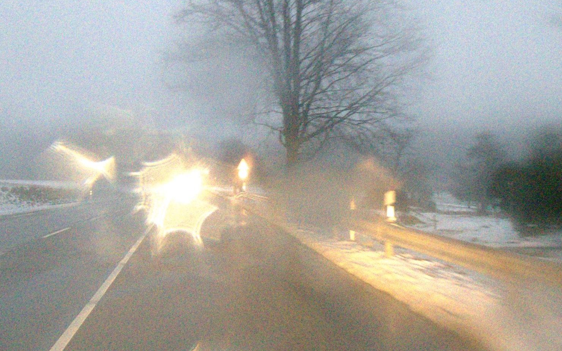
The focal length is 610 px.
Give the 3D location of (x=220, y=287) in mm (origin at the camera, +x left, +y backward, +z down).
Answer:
(843, -8471, 1475)

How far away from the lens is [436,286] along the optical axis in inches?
311

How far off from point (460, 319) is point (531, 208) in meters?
15.2

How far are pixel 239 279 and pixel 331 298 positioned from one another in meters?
1.83

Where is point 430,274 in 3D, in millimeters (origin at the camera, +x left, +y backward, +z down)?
(-2058, -8566, 1302)

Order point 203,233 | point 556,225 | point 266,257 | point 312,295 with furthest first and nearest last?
point 556,225 > point 203,233 > point 266,257 > point 312,295

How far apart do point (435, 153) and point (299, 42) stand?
63.4ft

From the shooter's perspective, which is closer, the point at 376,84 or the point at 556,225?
the point at 556,225

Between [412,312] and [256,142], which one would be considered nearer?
[412,312]

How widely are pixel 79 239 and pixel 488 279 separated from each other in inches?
399

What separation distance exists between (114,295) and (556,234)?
15.8m

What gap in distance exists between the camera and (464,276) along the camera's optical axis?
9.30 m

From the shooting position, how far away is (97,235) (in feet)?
52.8

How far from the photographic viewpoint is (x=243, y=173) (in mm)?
45822

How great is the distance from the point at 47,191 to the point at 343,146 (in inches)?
1126

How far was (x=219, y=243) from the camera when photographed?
560 inches

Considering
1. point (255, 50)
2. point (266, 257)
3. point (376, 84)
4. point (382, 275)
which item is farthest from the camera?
point (376, 84)

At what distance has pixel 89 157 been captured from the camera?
43776 mm

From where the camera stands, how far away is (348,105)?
27924mm

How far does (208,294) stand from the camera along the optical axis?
8.02 m

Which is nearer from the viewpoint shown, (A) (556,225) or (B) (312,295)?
(B) (312,295)

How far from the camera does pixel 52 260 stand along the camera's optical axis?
1145 centimetres

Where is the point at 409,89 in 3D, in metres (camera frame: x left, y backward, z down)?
(-5.48, -26.32, -3.48)
